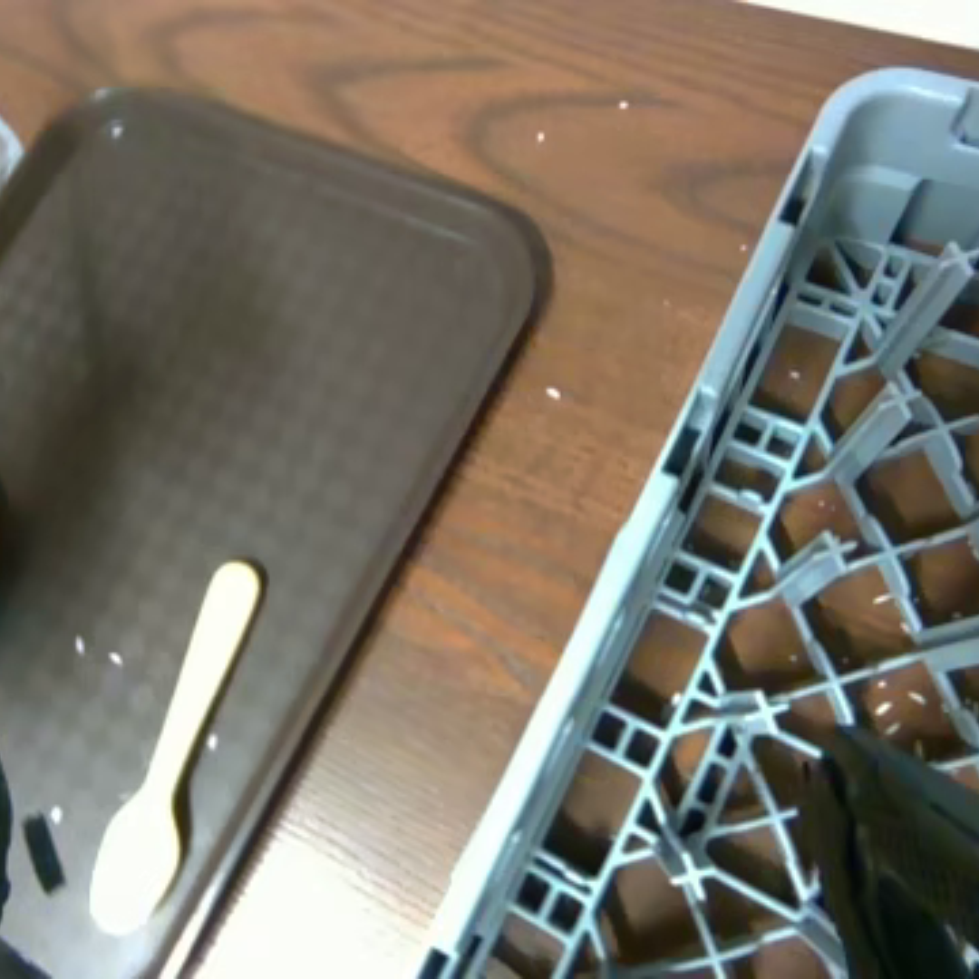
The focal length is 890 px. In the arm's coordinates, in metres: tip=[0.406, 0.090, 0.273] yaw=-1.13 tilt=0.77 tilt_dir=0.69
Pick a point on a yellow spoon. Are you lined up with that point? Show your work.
Yellow spoon: pixel (142, 841)
Spot straight below the gripper: (533, 782)
Gap right in the image: about -0.173 m
Gap up in the image: about -0.027 m
Image right, in the arm's axes = (cos(yaw), sin(yaw)) = (cos(-1.13), sin(-1.13)) = (0.427, -0.904)
Image up, in the arm's axes = (-sin(yaw), cos(yaw)) = (0.904, 0.427)
Move = gap right * image right + gap up * image up = -0.173 * (0.427, -0.904) + (-0.027) * (0.904, 0.427) = (-0.098, 0.145) m
Goal = tip + move = (0.406, 0.090) + (-0.098, 0.145) = (0.308, 0.235) m
Length of the move = sqrt((-0.098)^2 + 0.145^2) = 0.175 m
Lined up (within 0.02 m)? 0.175 >= 0.02, so no
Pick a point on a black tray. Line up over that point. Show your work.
Black tray: pixel (232, 311)
Spot straight below the gripper: (533, 782)
Gap right in the image: about -0.148 m
Gap up in the image: about 0.223 m
Image right, in the arm's axes = (cos(yaw), sin(yaw)) = (cos(-1.13), sin(-1.13)) = (0.427, -0.904)
Image up, in the arm's axes = (-sin(yaw), cos(yaw)) = (0.904, 0.427)
Move = gap right * image right + gap up * image up = -0.148 * (0.427, -0.904) + 0.223 * (0.904, 0.427) = (0.138, 0.229) m
Goal = tip + move = (0.406, 0.090) + (0.138, 0.229) = (0.544, 0.319) m
Length of the move = sqrt(0.138^2 + 0.229^2) = 0.267 m
Lined up already (within 0.02 m)? 0.267 >= 0.02, so no
